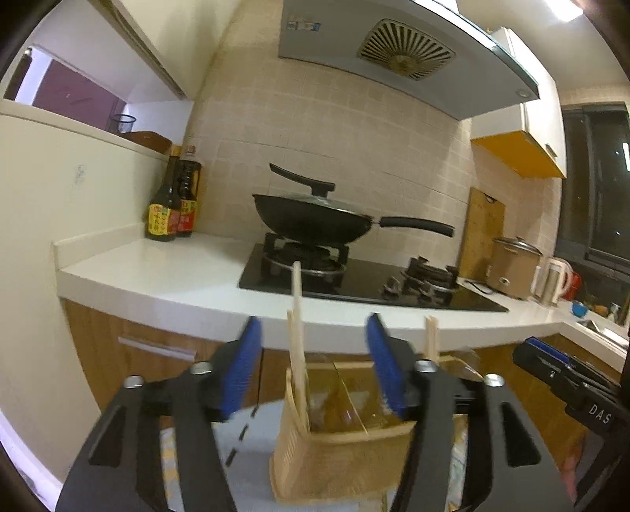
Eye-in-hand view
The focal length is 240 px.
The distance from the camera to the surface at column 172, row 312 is 29 cm.
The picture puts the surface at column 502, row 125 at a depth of 71 cm.
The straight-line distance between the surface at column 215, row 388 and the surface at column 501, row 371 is 78 cm.
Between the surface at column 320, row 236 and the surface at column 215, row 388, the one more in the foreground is the surface at column 215, row 388.
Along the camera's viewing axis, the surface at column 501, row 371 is 50 cm out.
